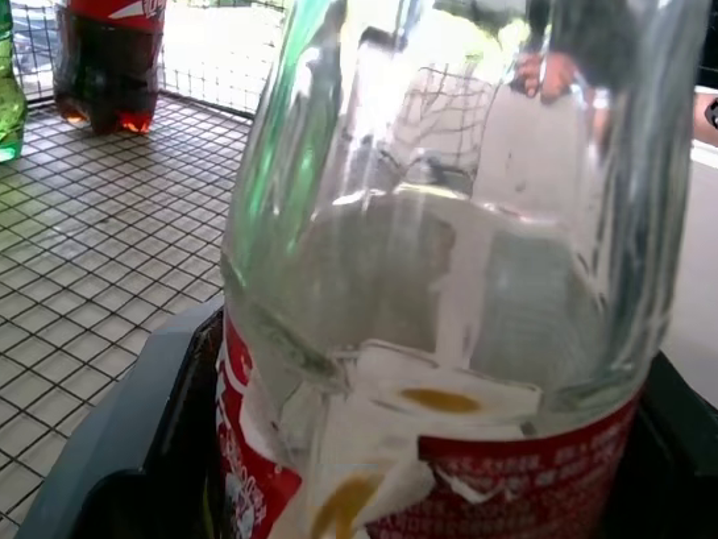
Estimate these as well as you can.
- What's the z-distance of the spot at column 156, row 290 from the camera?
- About 22.3 centimetres
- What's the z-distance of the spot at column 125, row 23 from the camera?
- About 30.4 centimetres
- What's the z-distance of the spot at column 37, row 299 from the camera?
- About 20.3 centimetres
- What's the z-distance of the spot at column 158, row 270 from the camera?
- About 23.5 centimetres
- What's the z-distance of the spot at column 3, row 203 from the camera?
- About 25.3 centimetres
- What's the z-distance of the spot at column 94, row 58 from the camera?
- About 31.4 centimetres
